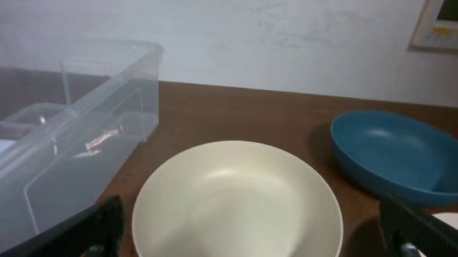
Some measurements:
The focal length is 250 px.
Question: Would a 0.097 m advance along the gripper axis move the fingertips beyond the level of the white bowl near (235,201)?
Answer: nope

Question: To be placed on the blue bowl near (401,157), does the white bowl near (235,201) have to go down or up in the frame?
Answer: up

Question: Keeping the gripper fixed, which way in the image must the blue bowl near (401,157) be moved to line up with it: left or right?
Answer: left

Question: Which horizontal direction does the white bowl near (235,201) take toward the blue bowl near (401,157) in this image, right or left?
Answer: right

